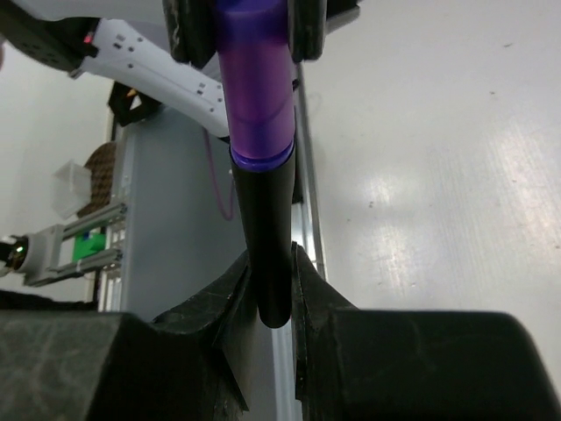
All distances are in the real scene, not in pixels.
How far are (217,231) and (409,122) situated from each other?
39.0 centimetres

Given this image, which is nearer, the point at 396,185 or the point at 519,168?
the point at 519,168

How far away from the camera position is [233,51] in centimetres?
6.6

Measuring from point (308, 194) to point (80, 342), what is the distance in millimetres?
540

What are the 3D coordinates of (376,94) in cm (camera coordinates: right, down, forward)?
(14.4, -18.5, 55.5)

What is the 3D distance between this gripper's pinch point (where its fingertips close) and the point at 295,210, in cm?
42.4

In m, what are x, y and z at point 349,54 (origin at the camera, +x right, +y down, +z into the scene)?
(0.110, -0.273, 0.608)

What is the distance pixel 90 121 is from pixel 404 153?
2457 millimetres

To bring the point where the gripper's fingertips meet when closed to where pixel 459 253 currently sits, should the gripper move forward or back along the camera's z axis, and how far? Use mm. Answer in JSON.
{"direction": "forward", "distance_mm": 275}

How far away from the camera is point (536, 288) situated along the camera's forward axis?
37.3cm

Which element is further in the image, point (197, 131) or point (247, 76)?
point (197, 131)

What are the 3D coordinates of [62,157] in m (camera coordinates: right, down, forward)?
(-1.404, -0.321, 2.133)

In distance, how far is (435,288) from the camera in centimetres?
42.9

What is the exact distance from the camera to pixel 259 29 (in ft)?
0.209

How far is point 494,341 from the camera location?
0.032 m

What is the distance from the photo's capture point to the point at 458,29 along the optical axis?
50.7 cm

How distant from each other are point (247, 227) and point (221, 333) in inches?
1.99

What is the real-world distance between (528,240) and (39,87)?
2.615 metres

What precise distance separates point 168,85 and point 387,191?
1.068 ft

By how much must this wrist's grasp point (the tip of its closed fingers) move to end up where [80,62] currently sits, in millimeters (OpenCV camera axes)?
(-215, -174, 213)

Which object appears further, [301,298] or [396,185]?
[396,185]

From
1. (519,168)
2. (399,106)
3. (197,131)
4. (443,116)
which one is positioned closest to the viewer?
(519,168)

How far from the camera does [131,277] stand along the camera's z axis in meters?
0.776

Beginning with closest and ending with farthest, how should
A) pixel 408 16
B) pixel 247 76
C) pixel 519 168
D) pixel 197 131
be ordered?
pixel 247 76 → pixel 519 168 → pixel 408 16 → pixel 197 131

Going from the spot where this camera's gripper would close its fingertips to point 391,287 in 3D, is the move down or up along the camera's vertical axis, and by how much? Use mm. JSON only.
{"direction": "down", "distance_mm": 86}

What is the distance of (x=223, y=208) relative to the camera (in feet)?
2.195

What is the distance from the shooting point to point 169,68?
1.352ft
